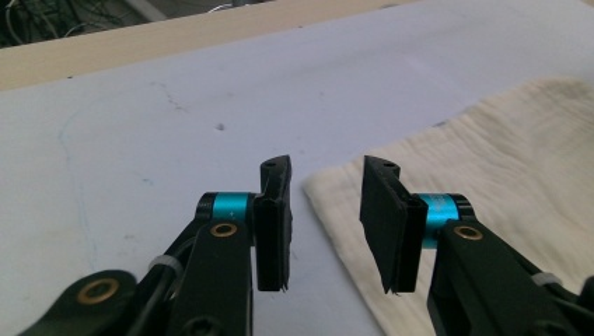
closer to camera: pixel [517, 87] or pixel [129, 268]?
pixel [129, 268]
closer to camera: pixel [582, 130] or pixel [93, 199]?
pixel [93, 199]
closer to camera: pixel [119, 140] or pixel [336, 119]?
pixel [119, 140]
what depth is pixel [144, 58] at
25.1 centimeters
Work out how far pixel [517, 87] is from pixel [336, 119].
19.1 centimeters
